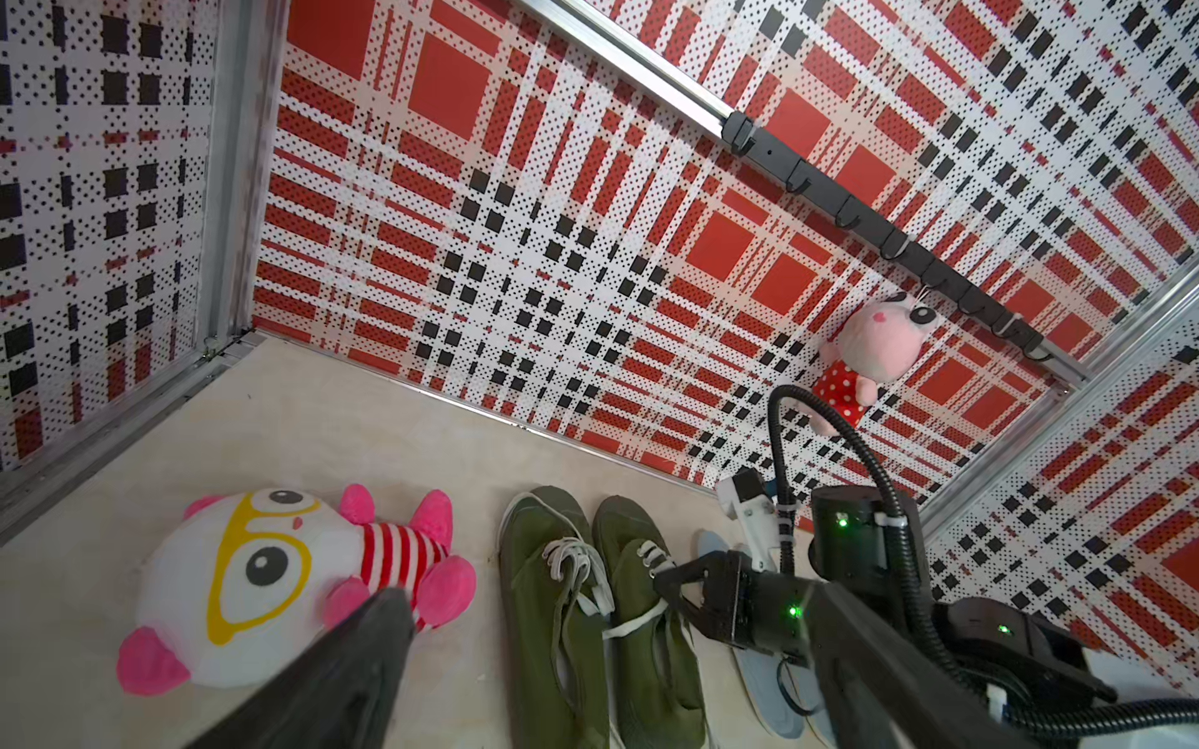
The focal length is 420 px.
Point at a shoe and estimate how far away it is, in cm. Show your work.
Location: (556, 591)
Opposite edges: (505, 623), (606, 615)
Size in the image = √((606 - 505)² + (623 - 615)²) = 101 px
Real size ≈ 9.1 cm
Depth = focal length · real size / size in the image = 420 · 9.1 / 101 = 37.8 cm
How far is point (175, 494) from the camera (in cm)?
33.4
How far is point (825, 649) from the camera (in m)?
0.087
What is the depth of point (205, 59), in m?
0.371
